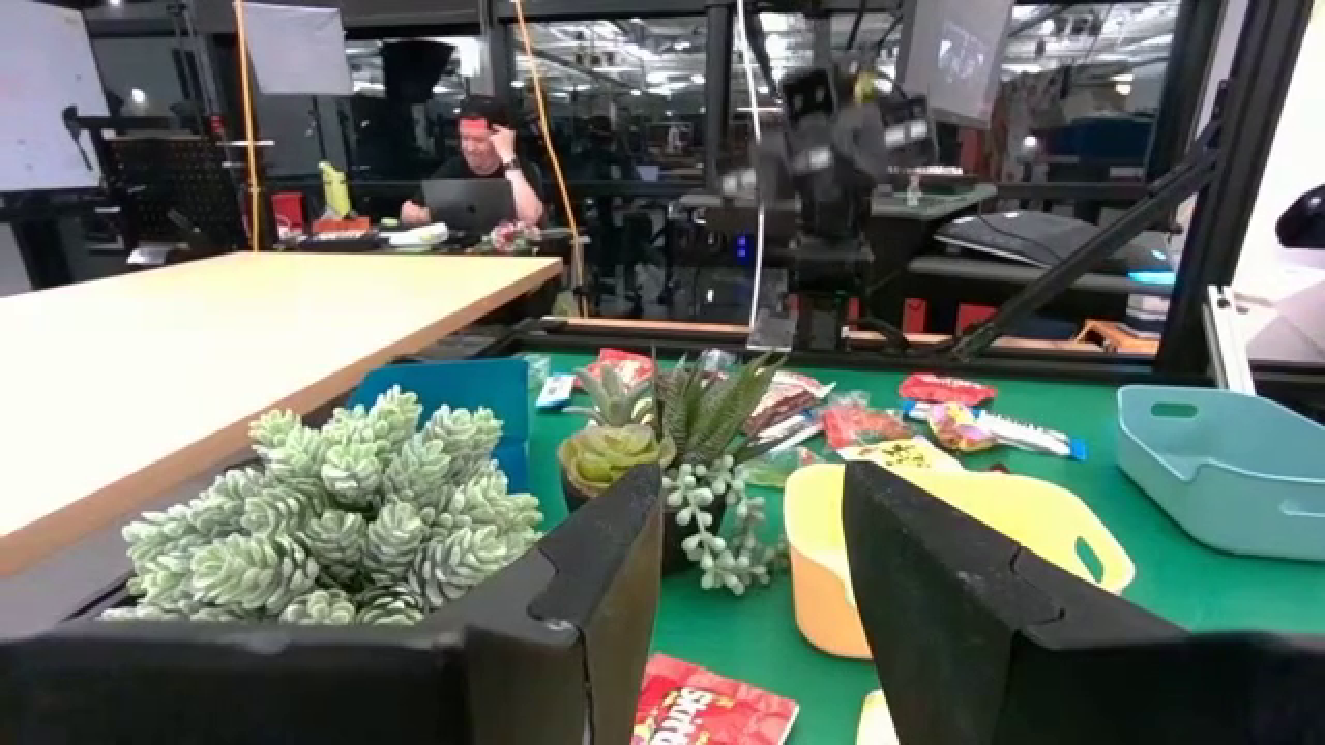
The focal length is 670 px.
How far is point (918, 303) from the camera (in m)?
1.07
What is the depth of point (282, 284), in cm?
108.3
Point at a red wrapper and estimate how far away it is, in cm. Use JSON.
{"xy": [936, 383], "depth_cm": 67.6}
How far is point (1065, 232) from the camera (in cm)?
108.3
